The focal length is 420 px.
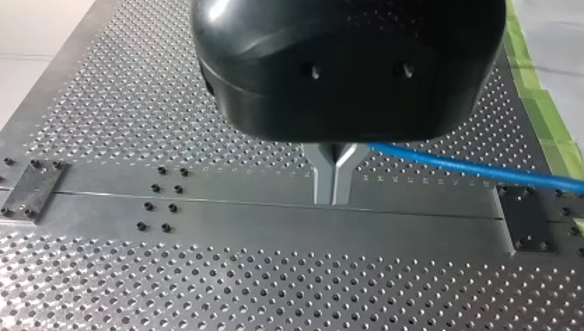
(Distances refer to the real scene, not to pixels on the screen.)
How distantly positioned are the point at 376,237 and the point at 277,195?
0.447 ft

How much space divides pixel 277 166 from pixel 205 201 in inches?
4.35

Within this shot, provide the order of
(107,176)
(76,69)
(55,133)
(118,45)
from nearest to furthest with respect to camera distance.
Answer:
(107,176) → (55,133) → (76,69) → (118,45)

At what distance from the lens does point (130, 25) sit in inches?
32.31

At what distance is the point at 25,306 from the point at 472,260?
0.497 metres

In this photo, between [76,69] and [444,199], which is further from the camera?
[76,69]

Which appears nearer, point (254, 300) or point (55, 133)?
point (254, 300)

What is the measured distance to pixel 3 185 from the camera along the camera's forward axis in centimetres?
56.3

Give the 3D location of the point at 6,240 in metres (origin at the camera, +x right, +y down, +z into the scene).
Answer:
(-0.338, 0.089, 0.508)

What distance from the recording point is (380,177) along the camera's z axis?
574mm

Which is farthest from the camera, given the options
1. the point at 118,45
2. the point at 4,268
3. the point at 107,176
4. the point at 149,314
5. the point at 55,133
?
the point at 118,45

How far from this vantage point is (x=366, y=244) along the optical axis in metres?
0.504

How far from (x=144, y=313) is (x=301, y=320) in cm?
16.6

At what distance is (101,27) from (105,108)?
24.0 centimetres

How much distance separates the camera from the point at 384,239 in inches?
20.09

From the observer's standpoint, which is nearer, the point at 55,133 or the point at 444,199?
the point at 444,199

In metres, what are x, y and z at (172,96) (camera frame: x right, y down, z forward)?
(-0.190, -0.110, 0.687)

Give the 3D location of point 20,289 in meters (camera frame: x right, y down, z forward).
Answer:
(-0.297, 0.136, 0.467)

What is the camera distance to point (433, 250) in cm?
49.9

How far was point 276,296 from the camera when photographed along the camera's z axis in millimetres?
461

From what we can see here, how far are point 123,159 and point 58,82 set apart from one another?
225 mm

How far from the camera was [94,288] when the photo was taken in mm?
469

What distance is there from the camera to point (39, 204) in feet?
1.768
